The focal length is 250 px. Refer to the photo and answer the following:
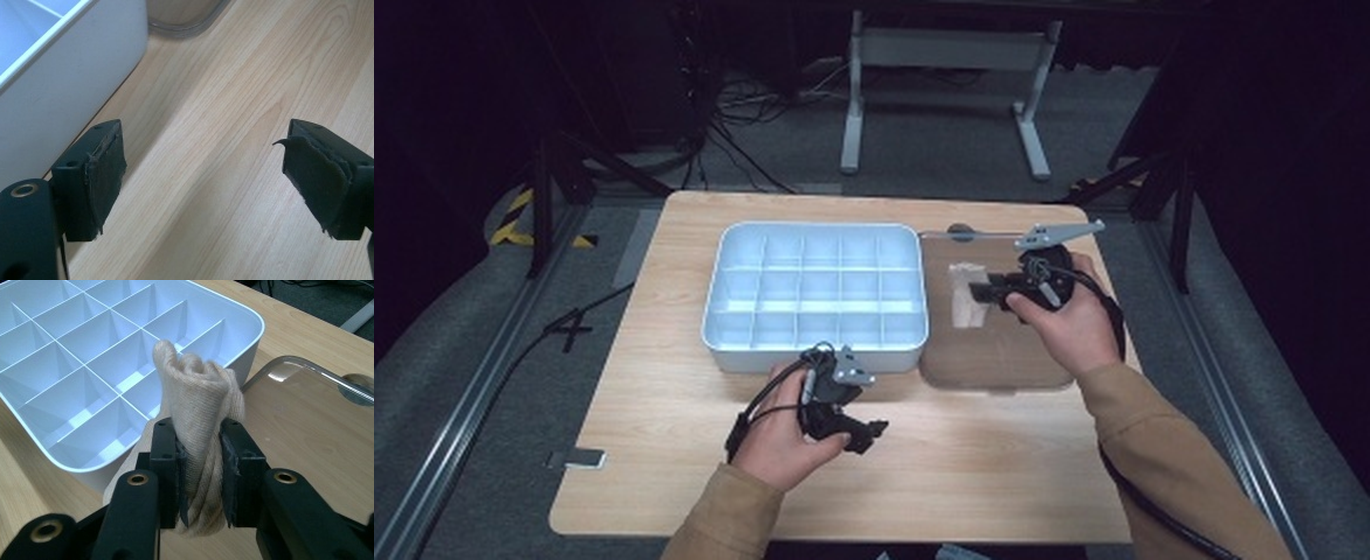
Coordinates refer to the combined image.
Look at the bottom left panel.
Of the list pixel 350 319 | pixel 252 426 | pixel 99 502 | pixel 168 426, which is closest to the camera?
pixel 168 426

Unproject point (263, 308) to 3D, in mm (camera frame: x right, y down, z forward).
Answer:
(116, -170, 392)

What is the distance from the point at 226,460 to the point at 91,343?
297 mm

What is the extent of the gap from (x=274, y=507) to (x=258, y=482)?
0.043ft

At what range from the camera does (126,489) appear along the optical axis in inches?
2.48

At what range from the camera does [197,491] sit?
3.58 inches

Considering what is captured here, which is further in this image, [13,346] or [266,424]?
[13,346]

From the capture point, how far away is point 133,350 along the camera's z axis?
0.992ft

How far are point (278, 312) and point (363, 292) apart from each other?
1.508 metres

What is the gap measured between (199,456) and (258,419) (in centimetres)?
20.8

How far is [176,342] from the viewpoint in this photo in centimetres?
35.4

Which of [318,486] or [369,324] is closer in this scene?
[318,486]

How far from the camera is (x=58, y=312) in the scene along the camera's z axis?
0.333 meters

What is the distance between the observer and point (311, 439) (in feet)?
0.876

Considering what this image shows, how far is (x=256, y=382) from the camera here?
0.309m

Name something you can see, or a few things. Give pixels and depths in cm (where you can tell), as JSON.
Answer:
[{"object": "clear plastic lid", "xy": [337, 433]}, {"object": "rolled beige knit cloth", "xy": [201, 409], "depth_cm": 8.4}, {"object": "white compartment tray", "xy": [44, 367], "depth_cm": 29.4}]

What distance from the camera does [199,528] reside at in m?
0.094

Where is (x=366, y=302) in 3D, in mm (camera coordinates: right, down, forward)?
(979, -643, 1433)
